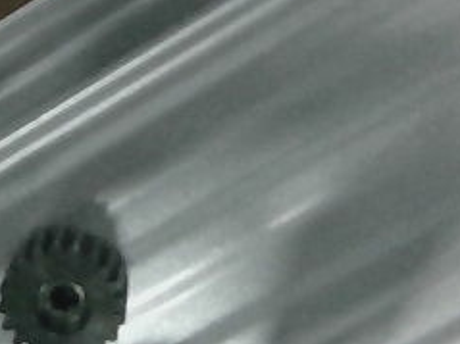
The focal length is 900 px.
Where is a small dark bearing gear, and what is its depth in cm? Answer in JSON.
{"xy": [66, 283], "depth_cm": 15.0}
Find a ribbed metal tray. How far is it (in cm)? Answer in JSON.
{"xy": [382, 104], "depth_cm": 15.0}
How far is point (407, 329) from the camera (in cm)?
15.6
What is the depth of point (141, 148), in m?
0.15
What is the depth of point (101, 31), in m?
0.15
